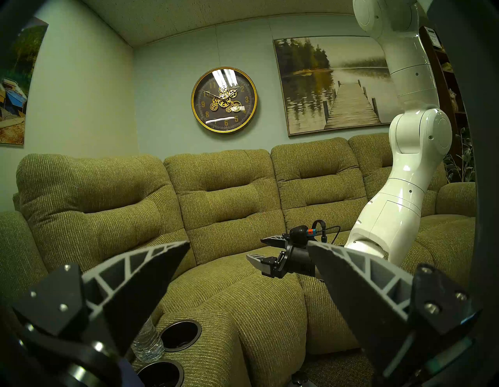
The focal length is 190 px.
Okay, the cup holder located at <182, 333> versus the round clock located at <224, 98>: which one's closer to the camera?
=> The cup holder
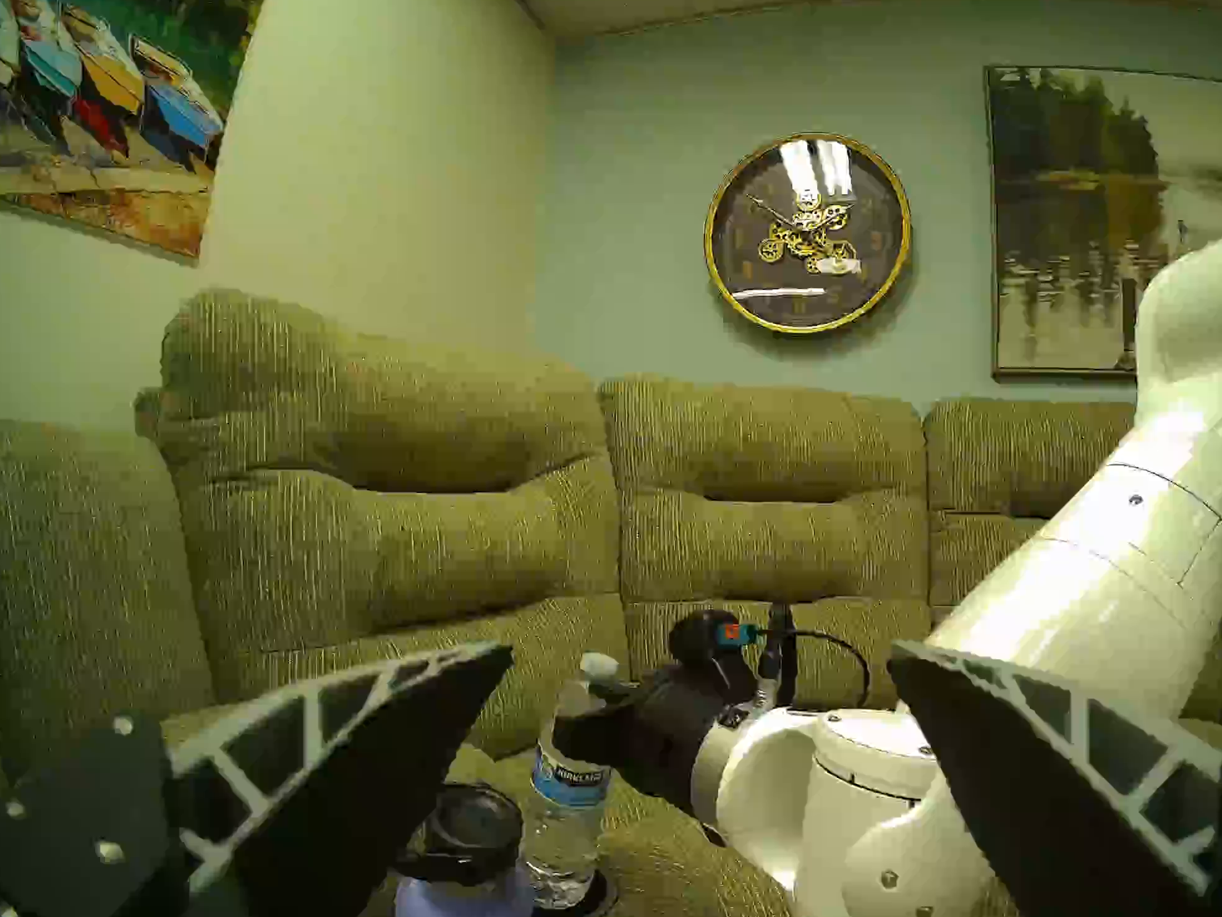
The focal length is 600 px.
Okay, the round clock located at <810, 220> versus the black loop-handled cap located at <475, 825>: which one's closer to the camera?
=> The black loop-handled cap
